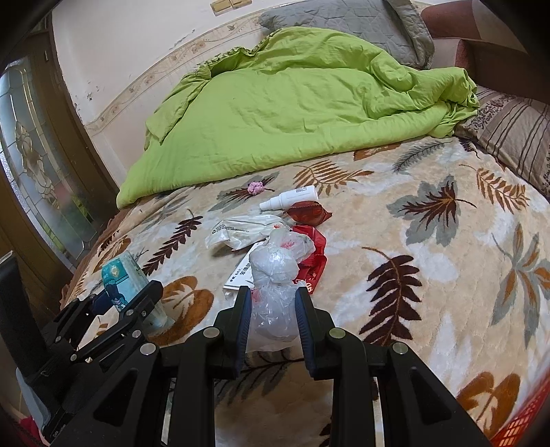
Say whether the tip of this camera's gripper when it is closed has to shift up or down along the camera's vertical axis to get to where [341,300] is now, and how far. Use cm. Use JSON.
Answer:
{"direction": "down", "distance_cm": 2.5}

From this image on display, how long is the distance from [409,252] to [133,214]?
793 millimetres

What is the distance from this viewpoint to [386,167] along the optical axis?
0.348 metres

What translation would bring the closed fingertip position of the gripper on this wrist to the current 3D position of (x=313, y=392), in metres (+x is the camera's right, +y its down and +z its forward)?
(0.033, 0.089, 0.007)

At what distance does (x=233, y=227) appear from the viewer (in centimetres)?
29.0

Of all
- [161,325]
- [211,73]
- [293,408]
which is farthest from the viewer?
[211,73]

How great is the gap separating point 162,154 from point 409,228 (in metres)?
0.692

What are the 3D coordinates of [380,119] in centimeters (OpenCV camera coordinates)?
(26.8, -29.2, 41.1)

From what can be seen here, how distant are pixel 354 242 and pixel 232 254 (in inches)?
6.81

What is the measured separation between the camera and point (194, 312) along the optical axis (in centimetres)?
24.3

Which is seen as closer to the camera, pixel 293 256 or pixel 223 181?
pixel 293 256

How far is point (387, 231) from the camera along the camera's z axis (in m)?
0.240

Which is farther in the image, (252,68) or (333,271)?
(252,68)

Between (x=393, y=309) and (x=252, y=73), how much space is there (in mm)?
817

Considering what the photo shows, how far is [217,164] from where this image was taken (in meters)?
0.533

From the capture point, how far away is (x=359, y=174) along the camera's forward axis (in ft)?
1.157

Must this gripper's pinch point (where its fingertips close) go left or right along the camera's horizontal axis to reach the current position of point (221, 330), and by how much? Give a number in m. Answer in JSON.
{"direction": "left", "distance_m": 0.022}

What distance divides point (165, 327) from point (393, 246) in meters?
0.260

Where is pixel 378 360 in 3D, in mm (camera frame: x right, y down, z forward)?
(42, 47, 64)

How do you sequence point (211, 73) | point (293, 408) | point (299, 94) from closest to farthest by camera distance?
1. point (293, 408)
2. point (299, 94)
3. point (211, 73)

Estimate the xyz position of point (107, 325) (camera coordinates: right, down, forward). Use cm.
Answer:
(-27.8, 14.9, 25.6)

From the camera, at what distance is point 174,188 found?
59.8cm

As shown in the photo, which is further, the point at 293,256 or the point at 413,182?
the point at 413,182

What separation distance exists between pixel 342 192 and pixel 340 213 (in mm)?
54

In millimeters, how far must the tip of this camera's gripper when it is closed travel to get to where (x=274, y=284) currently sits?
9

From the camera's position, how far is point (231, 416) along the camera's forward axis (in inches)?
5.37

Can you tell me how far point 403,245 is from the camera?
21.5 centimetres
